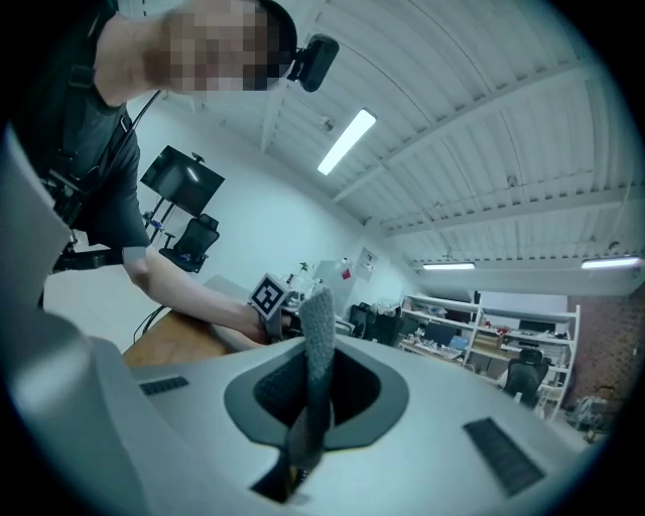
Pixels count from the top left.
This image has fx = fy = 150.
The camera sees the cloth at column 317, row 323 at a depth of 86 millimeters.
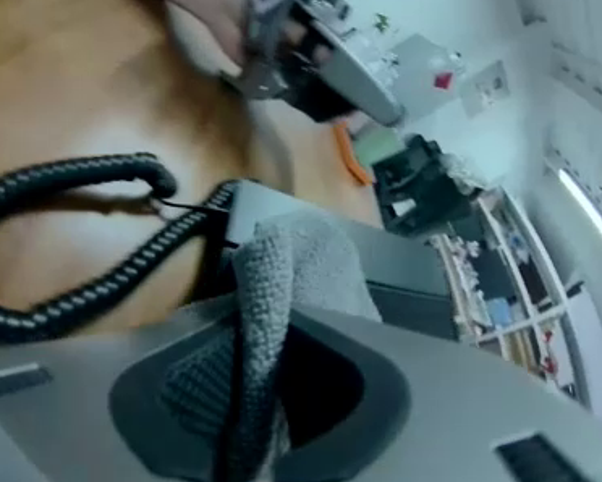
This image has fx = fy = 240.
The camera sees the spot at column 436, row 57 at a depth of 1596 millimeters.
